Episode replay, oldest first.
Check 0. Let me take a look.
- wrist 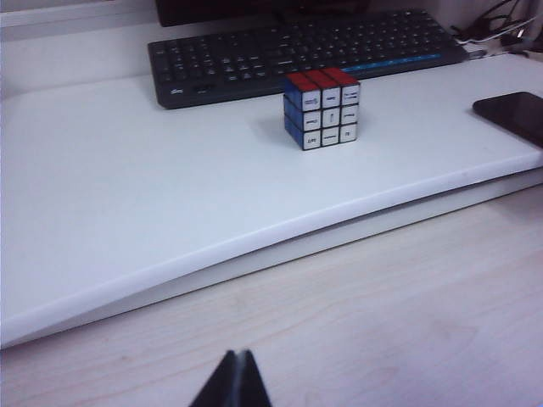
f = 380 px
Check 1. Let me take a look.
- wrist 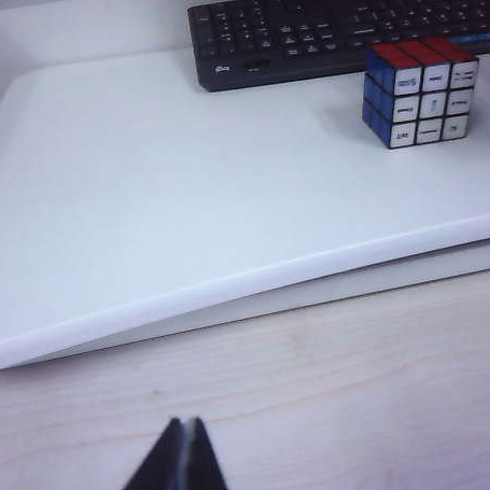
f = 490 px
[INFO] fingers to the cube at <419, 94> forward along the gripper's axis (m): 0.274
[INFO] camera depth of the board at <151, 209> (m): 0.323
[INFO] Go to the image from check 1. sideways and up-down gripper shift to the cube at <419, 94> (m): 0.131 right and 0.000 up
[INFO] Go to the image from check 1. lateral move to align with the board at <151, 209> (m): 0.049 left
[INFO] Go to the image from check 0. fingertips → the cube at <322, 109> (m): 0.294
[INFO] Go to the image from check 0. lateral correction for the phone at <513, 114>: right
